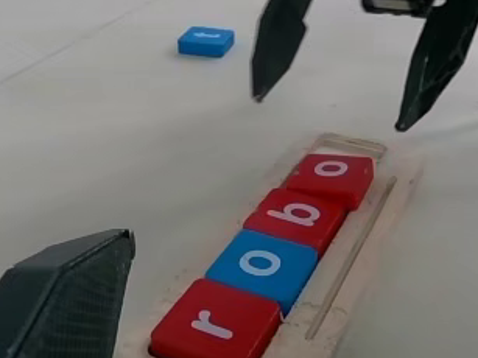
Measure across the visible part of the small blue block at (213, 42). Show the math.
True size ≈ 3.6 cm
Edges: (180, 39), (232, 44)
Apparent size = √((232 - 180)² + (44 - 39)²) = 52 px
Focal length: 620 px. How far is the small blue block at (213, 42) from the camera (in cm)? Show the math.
Depth = focal length × true size / apparent size = 620 × 3.6 / 52 = 42.9 cm
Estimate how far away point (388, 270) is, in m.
0.237
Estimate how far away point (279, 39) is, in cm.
28.7
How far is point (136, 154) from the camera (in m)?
0.297
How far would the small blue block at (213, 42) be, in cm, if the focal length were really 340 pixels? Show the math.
Depth = focal length × true size / apparent size = 340 × 3.6 / 52 = 23.5 cm
